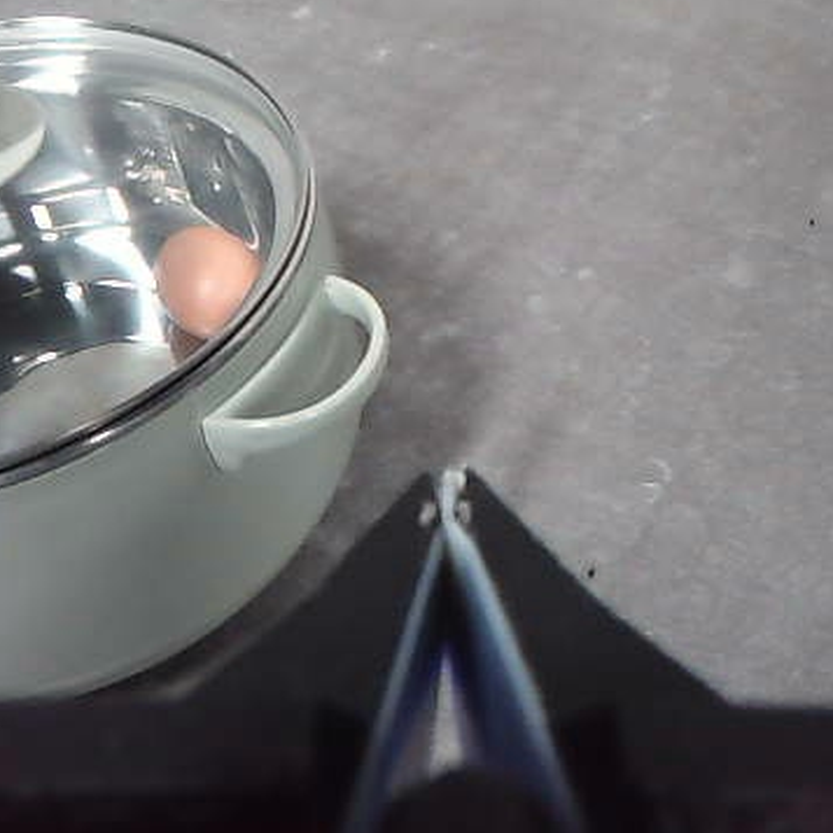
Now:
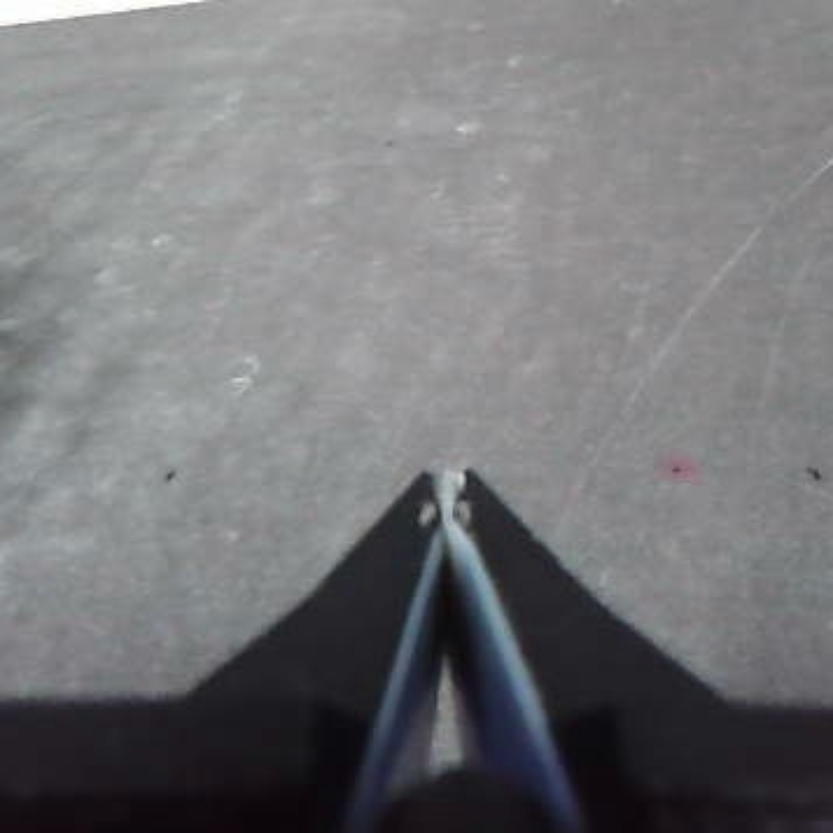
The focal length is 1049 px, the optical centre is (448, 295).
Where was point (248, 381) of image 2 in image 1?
[660, 490]
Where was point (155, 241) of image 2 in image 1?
[580, 273]
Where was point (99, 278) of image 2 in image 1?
[530, 303]
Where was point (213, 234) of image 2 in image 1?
[634, 286]
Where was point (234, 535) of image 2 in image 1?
hidden
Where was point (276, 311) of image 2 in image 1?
[689, 412]
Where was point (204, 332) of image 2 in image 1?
[623, 412]
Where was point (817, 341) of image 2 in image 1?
out of view
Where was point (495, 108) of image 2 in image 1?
out of view
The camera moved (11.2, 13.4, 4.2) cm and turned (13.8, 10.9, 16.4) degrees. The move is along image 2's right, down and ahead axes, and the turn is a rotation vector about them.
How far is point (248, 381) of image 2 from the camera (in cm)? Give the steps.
Same point in image 1: (660, 490)
Lens distortion: small
With the camera's turn undone = (660, 490) rotated by (-13.8, -10.9, -16.4) degrees = (552, 713)
Parallax in y = 713 - 381 = 332 px
Pixels from centre = 713 - 295 = 418 px
Depth = (focal length * move down - pixels from centre * move ahead) / parallax = (1049 * 13.4 - 418 * 4.2) / 332 = (14056.6 - 1755.6) / 332 = 12301 / 332 = 37.1 cm
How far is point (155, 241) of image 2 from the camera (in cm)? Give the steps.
Same point in image 1: (580, 273)
Lens distortion: small
With the camera's turn undone = (580, 273) rotated by (-13.8, -10.9, -16.4) degrees = (407, 518)
Parallax in y = 518 - 241 = 277 px
Pixels from centre = 518 - 295 = 223 px
Depth = (focal length * move down - pixels from centre * move ahead) / parallax = (1049 * 13.4 - 223 * 4.2) / 277 = (14056.6 - 936.6) / 277 = 13120 / 277 = 47.4 cm
